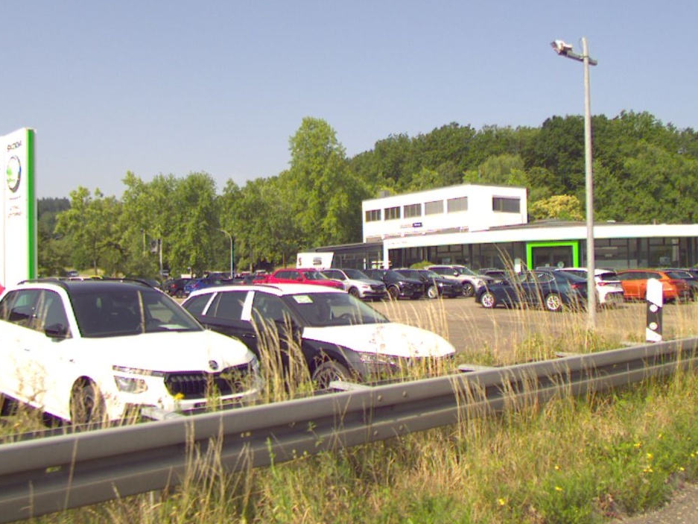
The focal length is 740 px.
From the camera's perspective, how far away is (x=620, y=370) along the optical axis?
20.9ft

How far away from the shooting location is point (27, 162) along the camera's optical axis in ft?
76.3

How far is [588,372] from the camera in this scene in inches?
239

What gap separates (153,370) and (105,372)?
418 millimetres

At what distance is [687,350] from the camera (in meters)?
7.32

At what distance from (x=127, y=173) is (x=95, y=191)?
7.32 meters

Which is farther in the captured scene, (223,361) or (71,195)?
(71,195)

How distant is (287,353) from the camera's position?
29.0ft

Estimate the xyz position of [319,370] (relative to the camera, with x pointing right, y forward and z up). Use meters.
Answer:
(-0.36, 8.56, -1.20)

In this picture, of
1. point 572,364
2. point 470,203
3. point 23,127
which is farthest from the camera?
point 470,203

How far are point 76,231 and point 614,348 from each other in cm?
6215

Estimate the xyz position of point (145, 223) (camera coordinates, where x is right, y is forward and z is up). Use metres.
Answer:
(-20.18, 71.22, 3.66)

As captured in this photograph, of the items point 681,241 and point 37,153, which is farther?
point 681,241

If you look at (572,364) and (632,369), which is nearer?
(572,364)

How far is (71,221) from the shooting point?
6220 centimetres

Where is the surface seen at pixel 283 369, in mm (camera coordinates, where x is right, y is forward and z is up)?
(-815, 8901, -1247)

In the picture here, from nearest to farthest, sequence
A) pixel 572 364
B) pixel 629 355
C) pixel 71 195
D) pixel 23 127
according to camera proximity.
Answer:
1. pixel 572 364
2. pixel 629 355
3. pixel 23 127
4. pixel 71 195

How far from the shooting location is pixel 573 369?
5.89 metres

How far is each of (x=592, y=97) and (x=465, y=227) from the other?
6662cm

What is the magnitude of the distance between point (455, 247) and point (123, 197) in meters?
34.1

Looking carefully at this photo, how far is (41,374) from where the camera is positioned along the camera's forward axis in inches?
284

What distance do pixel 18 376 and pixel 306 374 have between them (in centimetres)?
323

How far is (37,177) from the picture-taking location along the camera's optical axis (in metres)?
23.4
